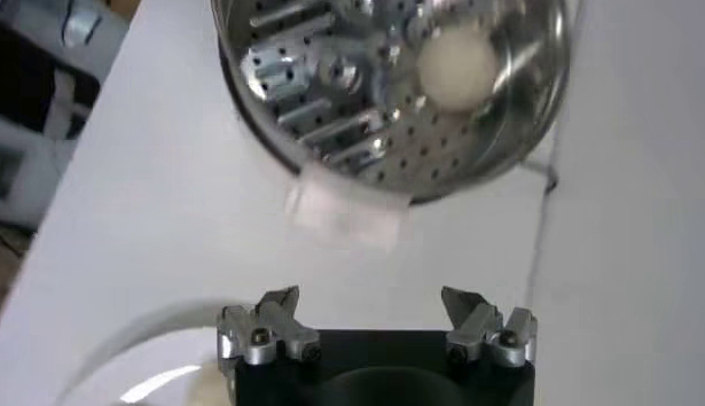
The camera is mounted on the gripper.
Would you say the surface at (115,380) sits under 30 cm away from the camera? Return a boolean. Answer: False
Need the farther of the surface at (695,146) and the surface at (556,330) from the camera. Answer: The surface at (695,146)
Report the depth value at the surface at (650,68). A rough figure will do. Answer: 59 cm
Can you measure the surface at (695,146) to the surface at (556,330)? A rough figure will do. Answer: 38 cm
